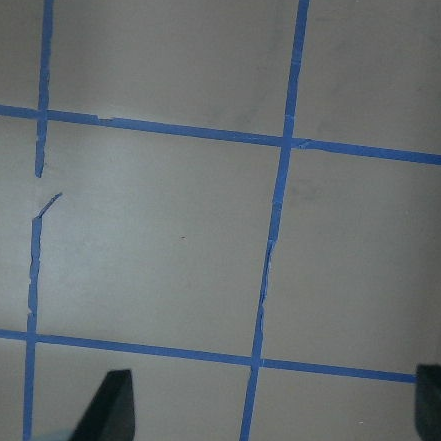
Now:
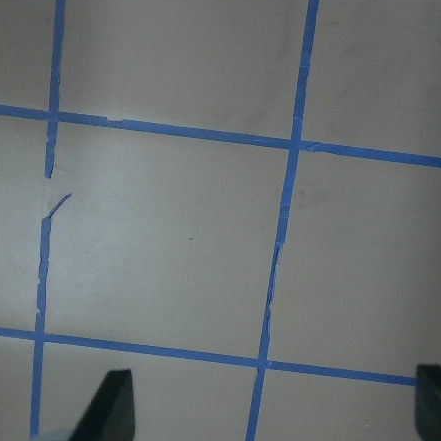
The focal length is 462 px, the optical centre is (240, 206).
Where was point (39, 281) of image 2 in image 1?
[30, 281]
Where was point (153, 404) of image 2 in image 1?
[147, 404]
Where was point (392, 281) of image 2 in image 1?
[385, 278]
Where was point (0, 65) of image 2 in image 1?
out of view
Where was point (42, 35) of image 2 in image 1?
[31, 33]
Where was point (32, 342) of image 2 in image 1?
[24, 343]
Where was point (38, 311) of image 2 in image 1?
[29, 311]
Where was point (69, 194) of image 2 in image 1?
[60, 193]
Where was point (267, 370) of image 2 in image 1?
[261, 368]
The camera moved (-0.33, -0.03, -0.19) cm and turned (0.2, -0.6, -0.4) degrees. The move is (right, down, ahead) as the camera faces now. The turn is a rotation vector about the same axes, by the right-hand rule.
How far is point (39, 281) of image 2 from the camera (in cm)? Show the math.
Same point in image 1: (30, 281)
Lens distortion: small
Without the rotation = (30, 281) rotated by (-0.2, 0.6, 0.4) degrees = (35, 281)
Shift in x = 35 - 39 = -4 px, too small to triangulate
Depth ≈ 49.9 cm
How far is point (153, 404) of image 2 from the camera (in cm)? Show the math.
Same point in image 1: (147, 404)
Lens distortion: small
Without the rotation = (147, 404) rotated by (-0.2, 0.6, 0.4) degrees = (151, 405)
Shift in x = 151 - 153 = -2 px, too small to triangulate
Depth ≈ 52.1 cm
